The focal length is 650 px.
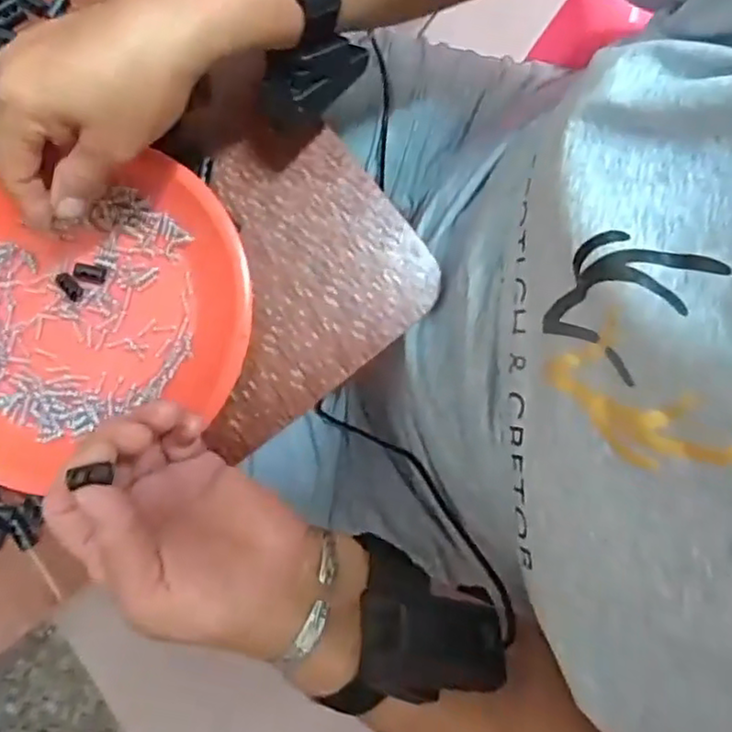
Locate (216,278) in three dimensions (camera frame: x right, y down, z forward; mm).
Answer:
(-88, -54, 368)

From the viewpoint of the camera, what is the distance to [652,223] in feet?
0.75

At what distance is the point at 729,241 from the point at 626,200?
0.04m

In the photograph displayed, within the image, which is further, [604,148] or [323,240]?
[323,240]

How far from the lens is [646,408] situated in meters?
0.23

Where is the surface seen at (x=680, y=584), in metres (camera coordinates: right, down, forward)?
(0.098, 0.064, 0.228)

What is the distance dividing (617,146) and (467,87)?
0.27 metres

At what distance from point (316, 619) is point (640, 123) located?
0.790ft

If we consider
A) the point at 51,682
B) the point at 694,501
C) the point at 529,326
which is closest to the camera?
the point at 694,501

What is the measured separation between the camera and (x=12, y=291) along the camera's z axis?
37.3 centimetres

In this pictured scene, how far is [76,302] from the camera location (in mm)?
372

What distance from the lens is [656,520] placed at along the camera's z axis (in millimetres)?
234

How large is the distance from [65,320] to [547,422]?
0.899 feet

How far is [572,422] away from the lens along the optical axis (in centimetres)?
25.6

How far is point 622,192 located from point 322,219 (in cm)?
19.7

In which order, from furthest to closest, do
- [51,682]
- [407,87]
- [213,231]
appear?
[51,682] > [407,87] > [213,231]

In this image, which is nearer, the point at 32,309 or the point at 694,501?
the point at 694,501

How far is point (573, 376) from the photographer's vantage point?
254mm

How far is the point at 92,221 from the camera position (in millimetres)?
372

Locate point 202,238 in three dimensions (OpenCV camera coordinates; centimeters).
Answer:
(-9.6, -7.8, 36.6)

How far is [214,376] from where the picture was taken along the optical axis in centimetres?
36.3

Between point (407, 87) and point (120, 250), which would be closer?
point (120, 250)

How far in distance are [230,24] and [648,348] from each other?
21.7 cm
